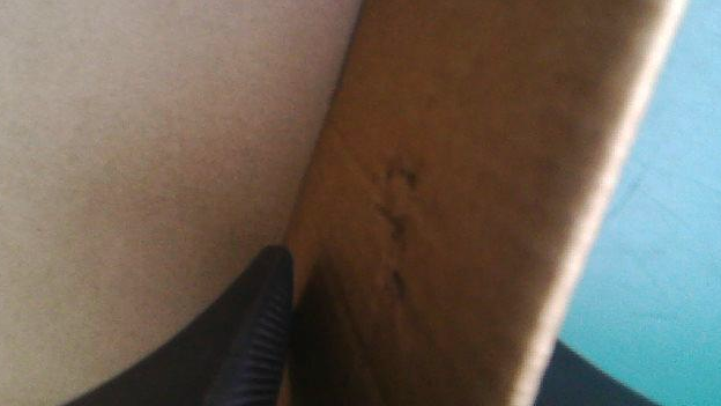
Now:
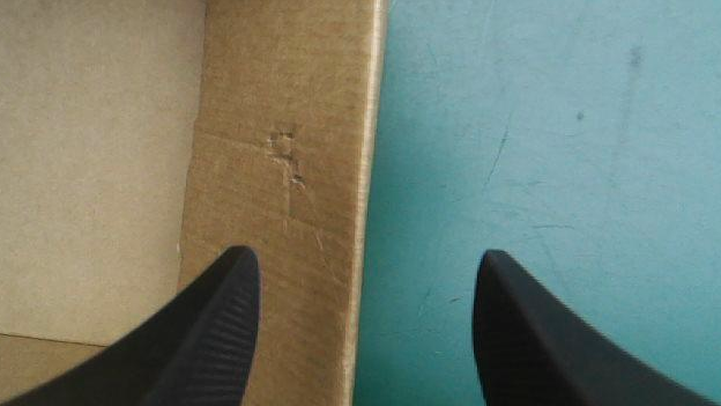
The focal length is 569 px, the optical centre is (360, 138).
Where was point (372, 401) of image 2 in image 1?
out of view
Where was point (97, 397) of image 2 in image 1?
on the gripper
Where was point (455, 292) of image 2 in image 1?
hidden
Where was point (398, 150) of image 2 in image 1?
hidden
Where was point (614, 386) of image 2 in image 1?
on the gripper
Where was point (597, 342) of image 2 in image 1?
on the gripper
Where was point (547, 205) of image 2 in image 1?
[670, 290]
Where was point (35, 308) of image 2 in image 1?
out of view
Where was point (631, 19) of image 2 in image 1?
out of view
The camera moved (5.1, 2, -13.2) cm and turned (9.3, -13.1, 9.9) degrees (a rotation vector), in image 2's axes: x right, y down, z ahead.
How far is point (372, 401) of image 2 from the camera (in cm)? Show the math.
Same point in image 1: out of view, so can't triangulate
Estimated depth ≈ 28.0 cm
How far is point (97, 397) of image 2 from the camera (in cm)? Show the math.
Same point in image 1: it moves with the camera, so can't triangulate
Estimated depth ≈ 6.7 cm
